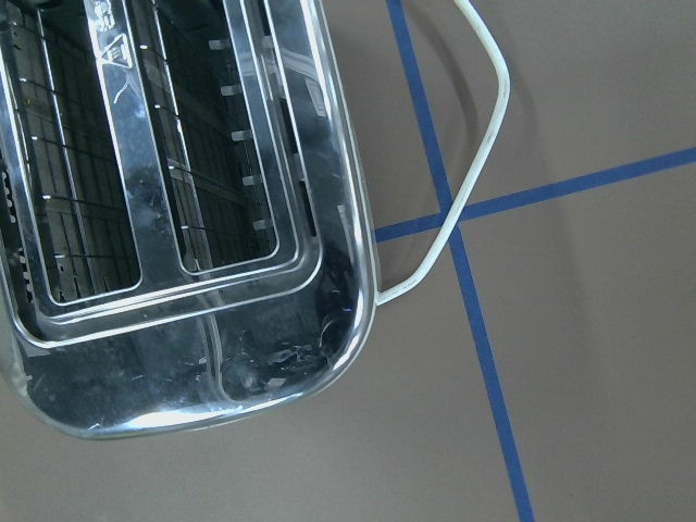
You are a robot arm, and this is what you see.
Prompt: Pixel (654, 273): less than 14 centimeters from camera?
Response: No

Prompt: How far apart, point to point, are pixel (272, 281) and pixel (552, 87)? Reply in plain English.
Response: The distance is about 27.4 centimeters.

Prompt: Estimate how far from the lens pixel (676, 187) is. Reply in plain English.
Response: Pixel (676, 187) sits about 34.5 centimeters away.

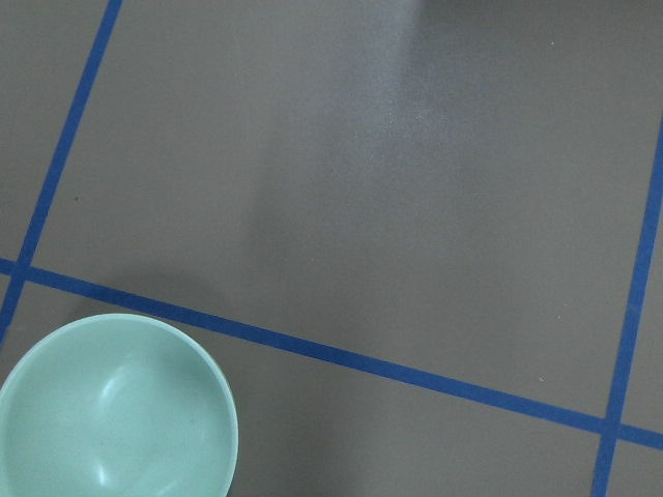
Prompt: Pixel (647, 149): less than 15 centimeters from camera?
Response: No

Prompt: How far apart, point to point, are pixel (394, 33) and pixel (19, 305)? Reply in plain English.
Response: The distance is about 31.7 centimeters.

Prompt: Estimate how far from the lens pixel (394, 33) is. Reply in plain English.
Response: Pixel (394, 33) sits about 33.7 centimeters away.

